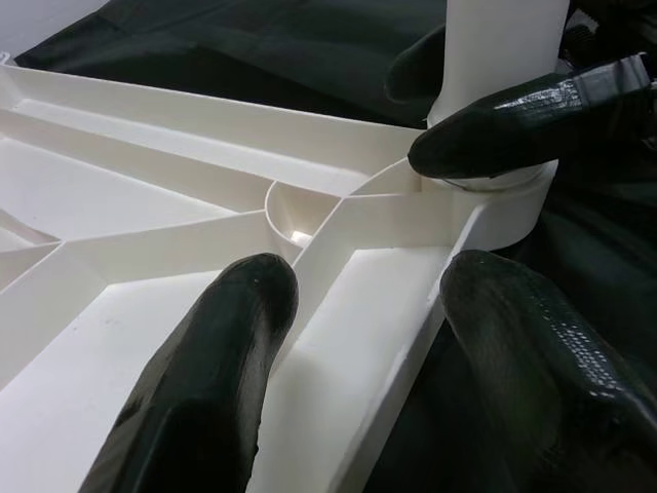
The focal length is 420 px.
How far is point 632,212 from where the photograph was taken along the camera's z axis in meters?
0.183

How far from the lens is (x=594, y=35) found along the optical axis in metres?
0.137

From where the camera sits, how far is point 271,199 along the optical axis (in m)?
0.184

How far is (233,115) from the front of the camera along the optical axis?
249 mm

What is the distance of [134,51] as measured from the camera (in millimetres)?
372

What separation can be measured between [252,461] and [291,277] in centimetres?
3.9

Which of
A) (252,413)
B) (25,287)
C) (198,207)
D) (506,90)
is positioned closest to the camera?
(252,413)

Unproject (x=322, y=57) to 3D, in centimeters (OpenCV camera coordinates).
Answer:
(-0.8, -14.2, 31.5)

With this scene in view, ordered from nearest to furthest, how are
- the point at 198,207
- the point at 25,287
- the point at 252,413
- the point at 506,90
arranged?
the point at 252,413
the point at 506,90
the point at 25,287
the point at 198,207

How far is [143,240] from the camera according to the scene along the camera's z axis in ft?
0.599

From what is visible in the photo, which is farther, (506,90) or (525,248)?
(525,248)

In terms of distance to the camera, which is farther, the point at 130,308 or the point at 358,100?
the point at 358,100

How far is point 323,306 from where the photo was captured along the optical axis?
171 mm

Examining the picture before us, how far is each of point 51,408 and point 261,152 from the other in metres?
0.165

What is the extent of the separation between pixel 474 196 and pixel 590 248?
5.9 centimetres

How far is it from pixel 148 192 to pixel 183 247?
0.091m

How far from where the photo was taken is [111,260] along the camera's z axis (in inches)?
7.54

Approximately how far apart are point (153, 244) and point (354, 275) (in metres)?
0.089

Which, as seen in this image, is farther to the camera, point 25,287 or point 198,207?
point 198,207

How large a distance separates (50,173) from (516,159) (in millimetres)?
304

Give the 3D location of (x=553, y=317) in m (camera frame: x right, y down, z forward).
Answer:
(0.035, 0.011, 0.065)

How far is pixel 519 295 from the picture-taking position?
7.1 cm

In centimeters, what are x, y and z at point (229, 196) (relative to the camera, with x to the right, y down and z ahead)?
(-5.5, -2.6, 22.2)
